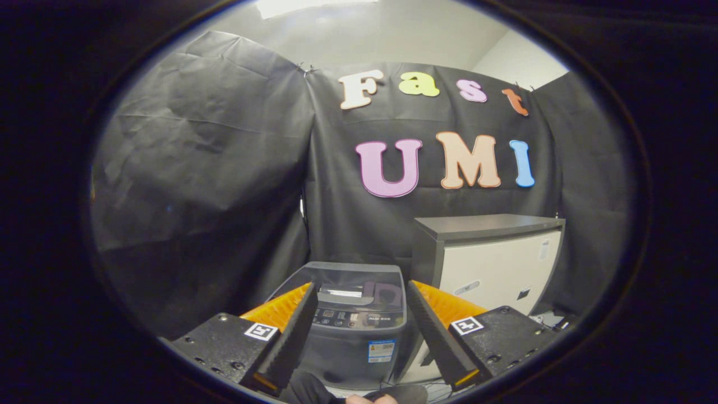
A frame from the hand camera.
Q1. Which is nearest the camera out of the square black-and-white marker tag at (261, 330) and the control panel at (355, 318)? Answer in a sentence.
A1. The nearer one is the square black-and-white marker tag.

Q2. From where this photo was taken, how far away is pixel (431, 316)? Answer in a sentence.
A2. The camera is 0.086 metres from pixel (431, 316).

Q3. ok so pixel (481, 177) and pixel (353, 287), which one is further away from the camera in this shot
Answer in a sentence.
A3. Pixel (481, 177), it's more distant.

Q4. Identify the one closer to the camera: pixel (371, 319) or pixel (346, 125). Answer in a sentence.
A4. It looks like pixel (371, 319) is nearer.

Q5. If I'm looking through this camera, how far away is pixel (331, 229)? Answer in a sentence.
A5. Its depth is about 0.796 metres.

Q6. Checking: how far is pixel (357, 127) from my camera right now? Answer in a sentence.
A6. The depth is 0.750 metres.

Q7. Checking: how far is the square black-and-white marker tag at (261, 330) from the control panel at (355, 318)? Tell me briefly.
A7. Roughly 0.384 metres.

